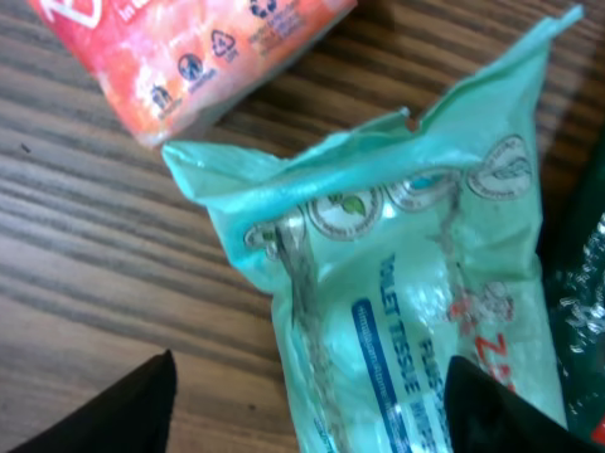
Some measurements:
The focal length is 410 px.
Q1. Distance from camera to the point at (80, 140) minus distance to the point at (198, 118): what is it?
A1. 3.0 centimetres

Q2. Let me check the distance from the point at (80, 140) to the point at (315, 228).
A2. 7.6 centimetres

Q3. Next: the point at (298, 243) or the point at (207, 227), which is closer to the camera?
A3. The point at (298, 243)

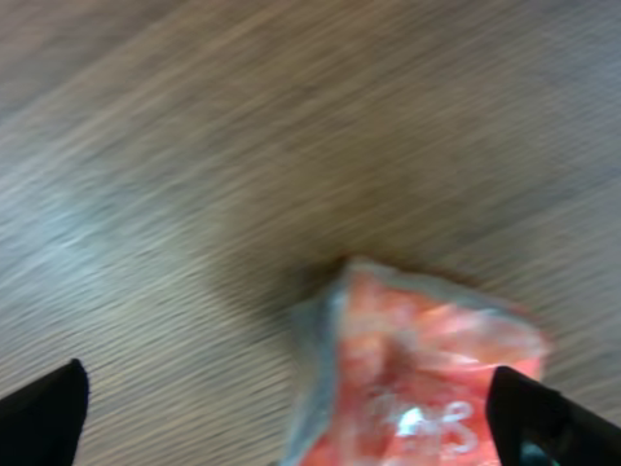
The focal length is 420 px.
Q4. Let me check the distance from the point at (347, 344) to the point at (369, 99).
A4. 7.1 centimetres

